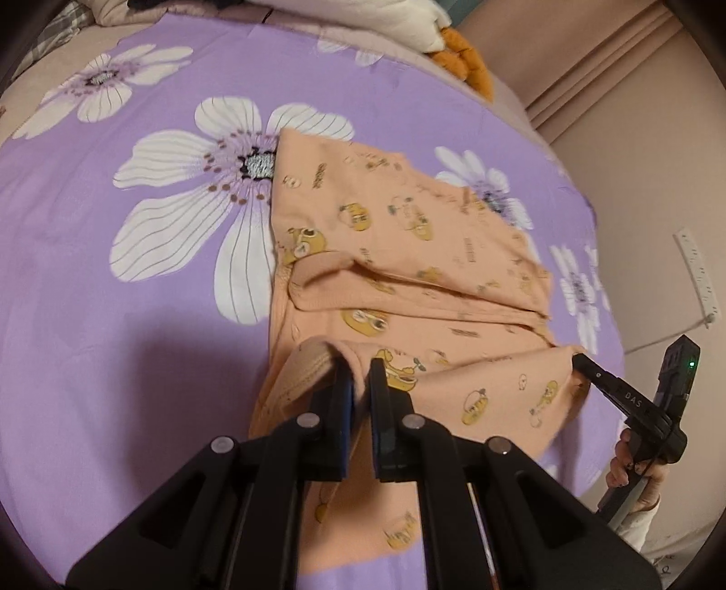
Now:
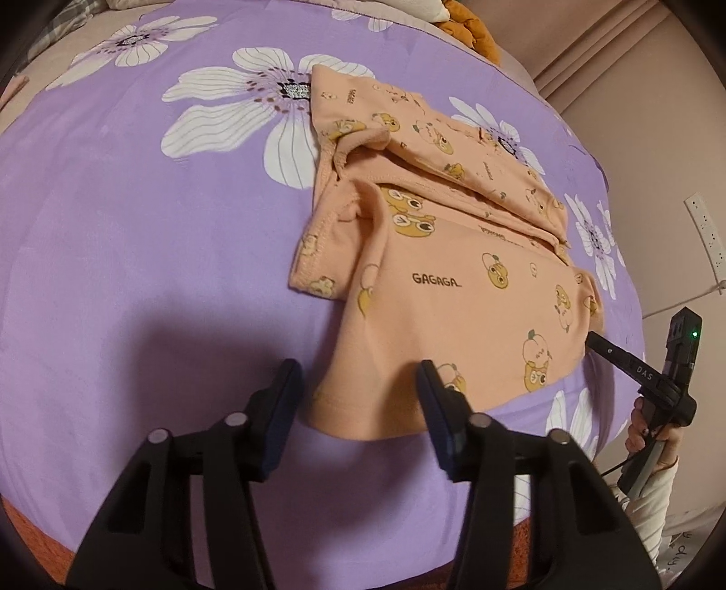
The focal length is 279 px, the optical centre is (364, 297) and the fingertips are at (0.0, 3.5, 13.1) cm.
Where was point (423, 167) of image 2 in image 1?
[391, 277]
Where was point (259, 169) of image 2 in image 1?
[208, 298]
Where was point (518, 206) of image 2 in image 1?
[499, 295]
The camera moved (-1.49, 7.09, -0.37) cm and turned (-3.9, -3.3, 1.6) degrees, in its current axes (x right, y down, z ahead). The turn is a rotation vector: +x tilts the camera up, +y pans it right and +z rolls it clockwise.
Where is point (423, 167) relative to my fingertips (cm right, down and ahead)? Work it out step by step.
In image 1: (391, 277)
Lens distortion: too large to triangulate
Estimated depth ≈ 19.3 cm
Right of the camera ≈ 4.5 cm
Down from the camera ≈ -9.8 cm
From the fingertips = (right, down, depth) - fingertips = (4.5, -9.8, 19.3) - (0.0, 3.5, 13.1) = (4.5, -13.3, 6.2) cm
Between the fingers? no
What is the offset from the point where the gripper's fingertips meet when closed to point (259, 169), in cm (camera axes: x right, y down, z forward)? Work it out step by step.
In image 1: (208, 298)
Lens distortion: too large to triangulate
Estimated depth ≈ 14.6 cm
Right of the camera ≈ -6.3 cm
Down from the camera ≈ -7.7 cm
From the fingertips = (right, down, depth) - fingertips = (-6.3, -7.7, 14.6) - (0.0, 3.5, 13.1) = (-6.3, -11.2, 1.5) cm
Between the fingers? no
